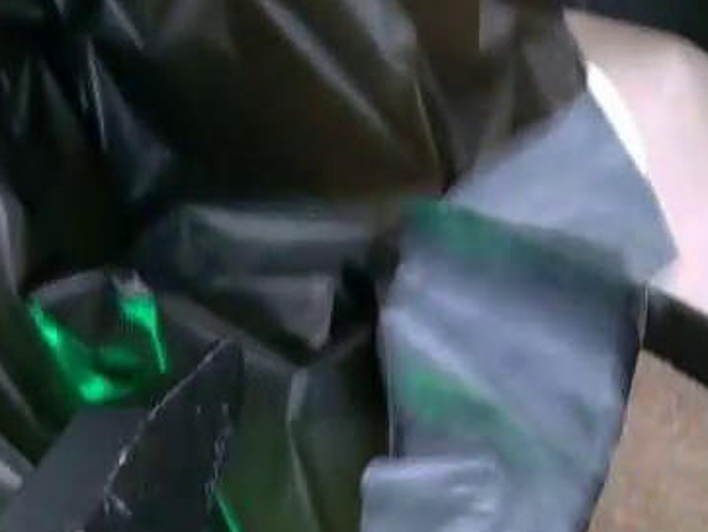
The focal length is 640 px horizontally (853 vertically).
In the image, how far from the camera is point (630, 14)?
486 millimetres

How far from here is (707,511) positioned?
47.1cm

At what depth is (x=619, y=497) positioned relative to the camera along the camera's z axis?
0.481 m

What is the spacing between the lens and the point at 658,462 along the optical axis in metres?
0.502

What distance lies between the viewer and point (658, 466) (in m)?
0.500

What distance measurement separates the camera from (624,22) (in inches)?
19.30
